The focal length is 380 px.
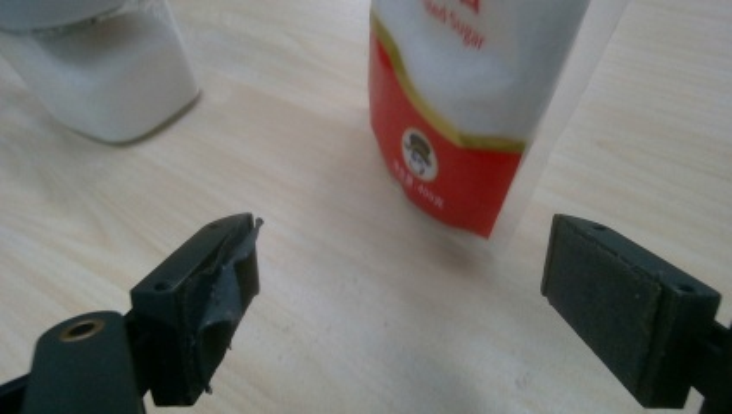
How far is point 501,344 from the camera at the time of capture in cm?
14.5

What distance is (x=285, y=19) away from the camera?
0.308 meters

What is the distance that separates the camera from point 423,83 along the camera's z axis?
0.132 metres

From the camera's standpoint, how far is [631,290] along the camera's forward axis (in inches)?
2.77

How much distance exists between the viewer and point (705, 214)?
0.599 ft

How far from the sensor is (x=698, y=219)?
181mm

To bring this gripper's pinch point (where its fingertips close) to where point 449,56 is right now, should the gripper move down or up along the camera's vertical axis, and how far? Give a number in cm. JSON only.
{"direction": "up", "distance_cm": 5.5}

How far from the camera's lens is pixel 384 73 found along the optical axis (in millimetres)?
160

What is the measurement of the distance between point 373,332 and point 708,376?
10.4 centimetres

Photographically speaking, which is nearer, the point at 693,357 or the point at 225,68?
the point at 693,357

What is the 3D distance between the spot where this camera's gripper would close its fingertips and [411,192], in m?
0.062

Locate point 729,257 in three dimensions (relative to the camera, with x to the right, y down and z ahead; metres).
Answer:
(0.164, 0.023, 0.168)

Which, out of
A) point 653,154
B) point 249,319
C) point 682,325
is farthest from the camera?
point 653,154

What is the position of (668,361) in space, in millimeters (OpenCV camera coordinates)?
(53, 27, 65)

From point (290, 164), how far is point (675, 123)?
0.230 meters

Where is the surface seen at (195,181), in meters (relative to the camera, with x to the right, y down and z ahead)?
(-0.090, -0.013, 0.198)

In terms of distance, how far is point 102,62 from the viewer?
0.179 m

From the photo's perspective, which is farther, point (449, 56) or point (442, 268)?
point (442, 268)

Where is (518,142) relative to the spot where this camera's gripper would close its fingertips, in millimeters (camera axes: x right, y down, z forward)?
(39, -27, 5)

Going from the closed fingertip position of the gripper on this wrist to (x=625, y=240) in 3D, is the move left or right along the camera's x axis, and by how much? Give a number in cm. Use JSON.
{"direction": "right", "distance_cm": 4.6}

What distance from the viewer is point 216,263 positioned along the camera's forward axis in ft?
0.248

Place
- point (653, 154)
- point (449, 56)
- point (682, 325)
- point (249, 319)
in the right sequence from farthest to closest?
point (653, 154) → point (249, 319) → point (449, 56) → point (682, 325)

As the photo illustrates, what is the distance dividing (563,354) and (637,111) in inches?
6.83

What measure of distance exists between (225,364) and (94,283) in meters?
0.074

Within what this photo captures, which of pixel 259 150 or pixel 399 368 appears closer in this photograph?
pixel 399 368

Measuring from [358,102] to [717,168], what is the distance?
0.667ft

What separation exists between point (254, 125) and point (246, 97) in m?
0.029
